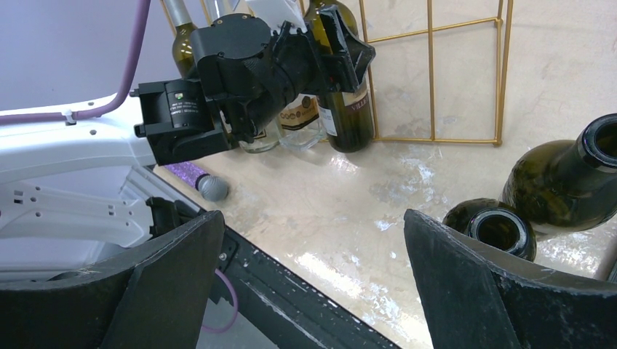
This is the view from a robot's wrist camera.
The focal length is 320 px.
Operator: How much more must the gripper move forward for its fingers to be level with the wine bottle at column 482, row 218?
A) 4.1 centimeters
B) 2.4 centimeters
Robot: B)
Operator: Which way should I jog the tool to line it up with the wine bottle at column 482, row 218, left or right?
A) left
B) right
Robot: B)
